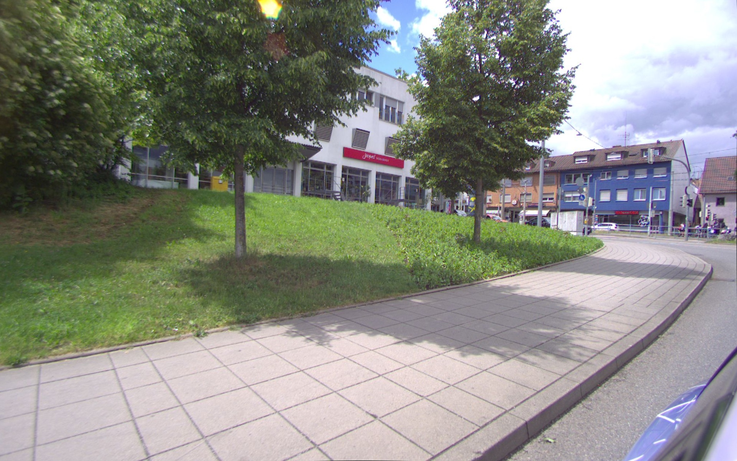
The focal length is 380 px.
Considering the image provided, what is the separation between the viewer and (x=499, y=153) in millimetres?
12092

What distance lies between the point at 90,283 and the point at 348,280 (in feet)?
12.6

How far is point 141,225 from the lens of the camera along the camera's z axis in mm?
9808

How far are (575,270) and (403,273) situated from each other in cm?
509

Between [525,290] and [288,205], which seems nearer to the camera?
[525,290]

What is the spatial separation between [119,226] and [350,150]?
23.6m

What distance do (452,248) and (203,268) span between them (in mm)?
6712

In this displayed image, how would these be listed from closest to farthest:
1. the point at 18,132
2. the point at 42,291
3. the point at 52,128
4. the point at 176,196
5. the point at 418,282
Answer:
1. the point at 42,291
2. the point at 418,282
3. the point at 18,132
4. the point at 52,128
5. the point at 176,196

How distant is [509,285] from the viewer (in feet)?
25.0

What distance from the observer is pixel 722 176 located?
159 ft

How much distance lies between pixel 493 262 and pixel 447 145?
397cm

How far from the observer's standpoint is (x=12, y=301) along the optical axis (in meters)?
4.46

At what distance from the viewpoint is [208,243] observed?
912 cm

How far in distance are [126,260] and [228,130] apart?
324 cm

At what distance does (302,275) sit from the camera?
22.6 feet

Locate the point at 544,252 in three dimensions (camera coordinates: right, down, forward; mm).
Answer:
(5843, 810, 12337)

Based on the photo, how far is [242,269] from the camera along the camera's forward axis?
6.76m

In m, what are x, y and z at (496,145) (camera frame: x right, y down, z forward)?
(3.70, -2.17, 10.65)

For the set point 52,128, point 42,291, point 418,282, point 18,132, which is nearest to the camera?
point 42,291

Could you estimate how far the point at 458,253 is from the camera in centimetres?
1022

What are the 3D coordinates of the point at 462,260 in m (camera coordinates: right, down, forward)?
(2.31, 0.76, 8.89)

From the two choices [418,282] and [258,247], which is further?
[258,247]

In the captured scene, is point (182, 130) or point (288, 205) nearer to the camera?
point (182, 130)
